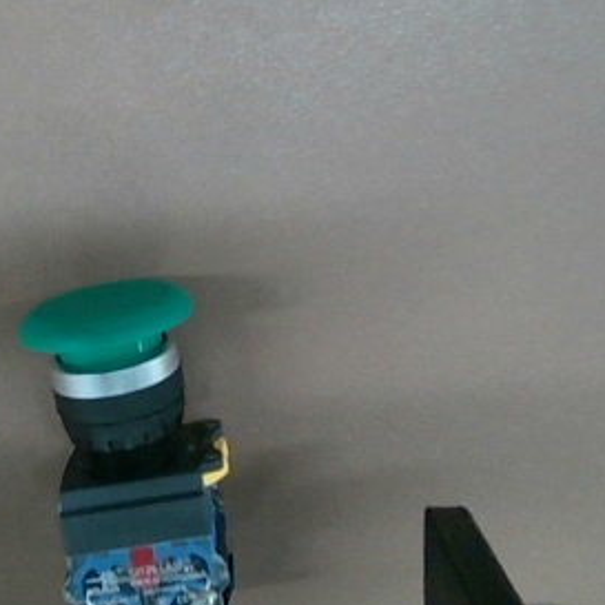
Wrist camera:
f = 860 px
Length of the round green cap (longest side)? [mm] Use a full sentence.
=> Taking its longest dimension, the round green cap measures about 40 mm.
